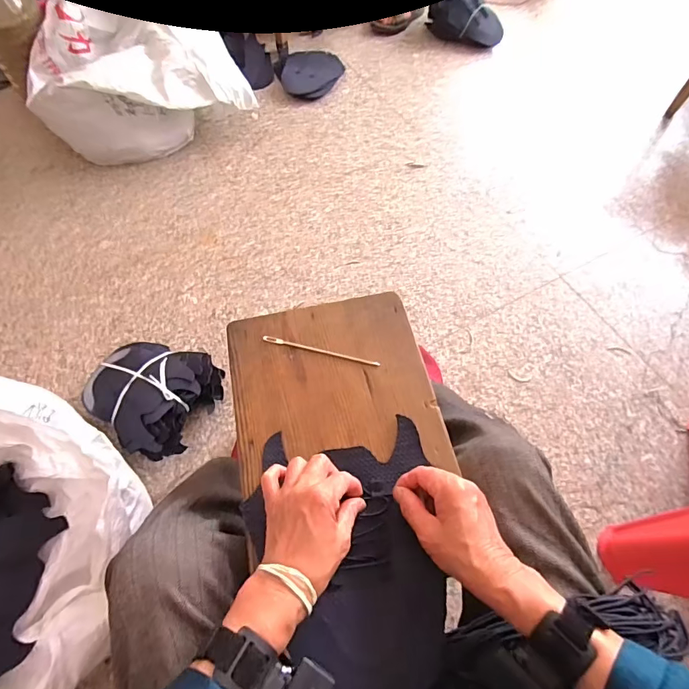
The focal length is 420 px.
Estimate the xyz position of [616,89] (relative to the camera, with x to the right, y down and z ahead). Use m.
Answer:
(0.985, -0.924, 1.537)

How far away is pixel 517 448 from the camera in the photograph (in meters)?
0.45

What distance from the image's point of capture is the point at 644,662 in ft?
0.92

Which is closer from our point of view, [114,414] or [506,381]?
[114,414]

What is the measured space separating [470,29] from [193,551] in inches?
72.59

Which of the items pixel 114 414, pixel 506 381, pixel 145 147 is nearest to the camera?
pixel 114 414

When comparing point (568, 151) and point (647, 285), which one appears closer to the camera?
point (647, 285)

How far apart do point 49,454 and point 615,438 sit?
1009 mm

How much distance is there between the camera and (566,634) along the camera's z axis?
29.4 centimetres

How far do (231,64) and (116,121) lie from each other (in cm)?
36.8

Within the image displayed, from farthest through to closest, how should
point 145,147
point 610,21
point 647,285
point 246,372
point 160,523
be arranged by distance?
point 610,21
point 145,147
point 647,285
point 246,372
point 160,523

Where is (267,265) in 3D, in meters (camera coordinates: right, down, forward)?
(-0.199, -0.206, 1.100)

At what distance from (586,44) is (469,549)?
6.694 ft

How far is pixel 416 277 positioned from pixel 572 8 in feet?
5.09

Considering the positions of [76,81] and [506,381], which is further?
[76,81]

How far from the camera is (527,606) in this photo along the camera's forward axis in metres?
0.31

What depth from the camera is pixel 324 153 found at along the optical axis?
1.30 meters

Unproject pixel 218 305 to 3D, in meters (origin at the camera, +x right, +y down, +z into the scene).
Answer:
(-0.311, -0.095, 1.044)

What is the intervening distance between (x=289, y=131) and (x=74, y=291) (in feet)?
2.60

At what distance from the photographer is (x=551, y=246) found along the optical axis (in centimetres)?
112.3

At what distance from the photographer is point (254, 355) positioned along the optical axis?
52.3 cm

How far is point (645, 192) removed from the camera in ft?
4.01

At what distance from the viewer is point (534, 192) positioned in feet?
4.00
